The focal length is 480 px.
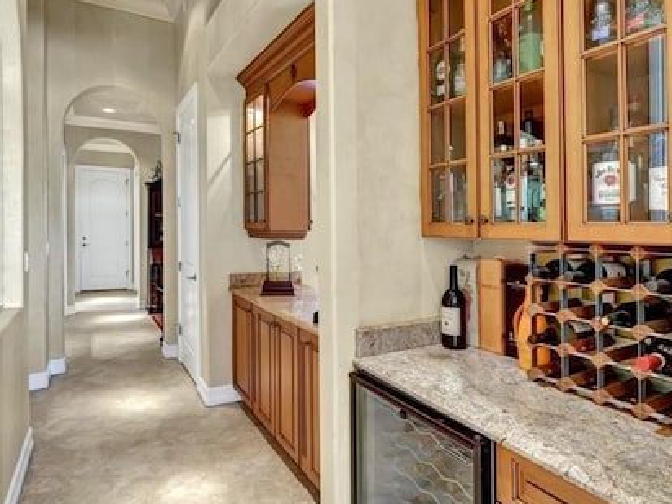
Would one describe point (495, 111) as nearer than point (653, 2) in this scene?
No

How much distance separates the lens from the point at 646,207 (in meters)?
1.15

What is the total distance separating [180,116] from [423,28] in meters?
3.37

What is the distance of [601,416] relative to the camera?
4.01 feet

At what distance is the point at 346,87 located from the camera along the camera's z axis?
1.72m

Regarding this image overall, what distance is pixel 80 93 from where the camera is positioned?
15.1ft

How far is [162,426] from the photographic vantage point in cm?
338

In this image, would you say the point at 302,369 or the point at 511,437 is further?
the point at 302,369

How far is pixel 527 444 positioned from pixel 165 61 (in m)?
5.08

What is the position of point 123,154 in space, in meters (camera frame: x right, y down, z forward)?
(-4.43, -2.05, 9.95)

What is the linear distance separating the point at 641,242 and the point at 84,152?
413 inches

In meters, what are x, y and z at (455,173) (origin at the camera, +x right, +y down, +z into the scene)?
(0.44, -0.29, 1.74)

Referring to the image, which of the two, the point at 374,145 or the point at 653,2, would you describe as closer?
the point at 653,2

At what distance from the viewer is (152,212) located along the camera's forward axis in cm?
810

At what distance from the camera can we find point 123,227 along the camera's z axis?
1017cm

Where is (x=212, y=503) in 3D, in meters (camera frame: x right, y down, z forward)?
(-0.62, 1.26, 2.44)

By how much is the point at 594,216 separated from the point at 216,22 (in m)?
3.04

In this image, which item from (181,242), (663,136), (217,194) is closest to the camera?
(663,136)

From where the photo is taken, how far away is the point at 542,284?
1541mm

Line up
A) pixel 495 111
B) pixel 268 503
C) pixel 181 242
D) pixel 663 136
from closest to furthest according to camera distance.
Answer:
pixel 663 136 → pixel 495 111 → pixel 268 503 → pixel 181 242

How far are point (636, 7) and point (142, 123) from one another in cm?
790

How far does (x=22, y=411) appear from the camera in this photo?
2.77m

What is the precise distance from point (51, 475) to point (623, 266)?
3034 millimetres
